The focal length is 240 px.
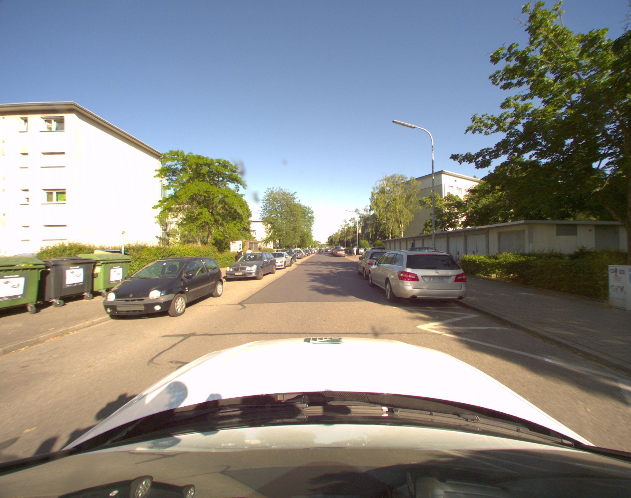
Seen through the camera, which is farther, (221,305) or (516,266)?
(516,266)

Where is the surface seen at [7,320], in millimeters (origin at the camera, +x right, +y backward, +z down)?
(-6947, -5248, 1608)

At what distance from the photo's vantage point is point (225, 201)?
965 inches

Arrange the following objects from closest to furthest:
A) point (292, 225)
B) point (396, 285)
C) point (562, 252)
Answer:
point (396, 285) → point (562, 252) → point (292, 225)

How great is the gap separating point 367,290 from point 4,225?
26802mm

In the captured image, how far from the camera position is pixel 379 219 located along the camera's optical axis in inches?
1840

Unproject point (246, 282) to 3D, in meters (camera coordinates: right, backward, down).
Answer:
(-3.54, -11.43, 1.69)

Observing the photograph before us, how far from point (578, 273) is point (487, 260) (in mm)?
3870

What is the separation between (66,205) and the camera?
17.3 metres

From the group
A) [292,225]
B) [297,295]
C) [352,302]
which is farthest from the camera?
[292,225]

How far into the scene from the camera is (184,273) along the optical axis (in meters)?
6.26

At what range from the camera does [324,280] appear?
11.2m

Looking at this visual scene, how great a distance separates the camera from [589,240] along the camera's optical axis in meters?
13.0

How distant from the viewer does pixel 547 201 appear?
969 inches

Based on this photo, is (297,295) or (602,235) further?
(602,235)

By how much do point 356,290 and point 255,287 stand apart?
4160 mm

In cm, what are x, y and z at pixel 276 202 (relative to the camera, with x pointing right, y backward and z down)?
(-1233, -6687, -1268)

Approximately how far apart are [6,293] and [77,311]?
1293 mm

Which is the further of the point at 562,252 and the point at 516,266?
the point at 562,252

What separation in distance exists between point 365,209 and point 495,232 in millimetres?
55060

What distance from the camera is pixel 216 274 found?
795cm

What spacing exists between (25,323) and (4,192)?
71.4ft

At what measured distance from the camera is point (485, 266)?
33.2 ft
